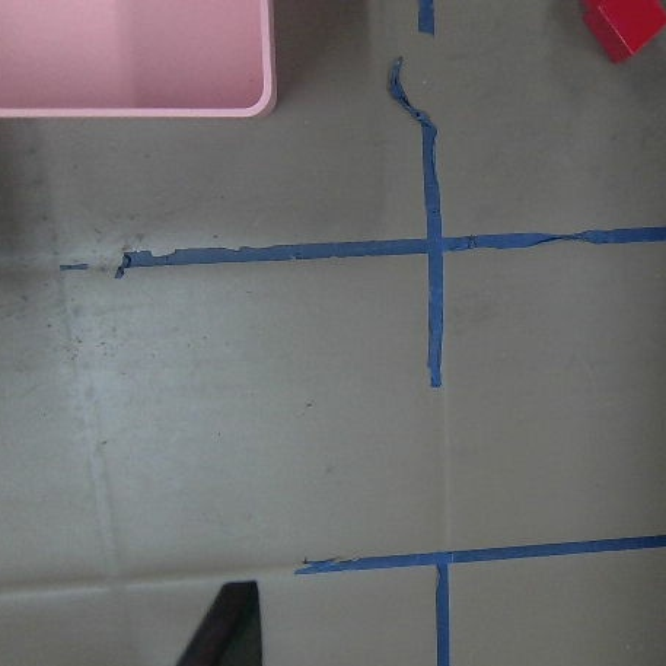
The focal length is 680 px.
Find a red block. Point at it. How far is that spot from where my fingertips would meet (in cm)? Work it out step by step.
Where the fingertips would meet: pixel (462, 593), depth ≈ 16.0 cm
Red block: pixel (624, 25), depth ≈ 41.9 cm
Forward = object depth − fingertip depth = 41.9 − 16.0 = 25.9 cm
Right of the fingertips ≈ 12.0 cm
Down from the fingertips ≈ -25.9 cm
Total distance = √(forward² + right² + down²) = √(25.9² + 12.0² + (-25.9)²) = 38.5 cm
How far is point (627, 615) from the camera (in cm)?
54.8
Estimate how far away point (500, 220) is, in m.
0.47
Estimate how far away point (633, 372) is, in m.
0.50
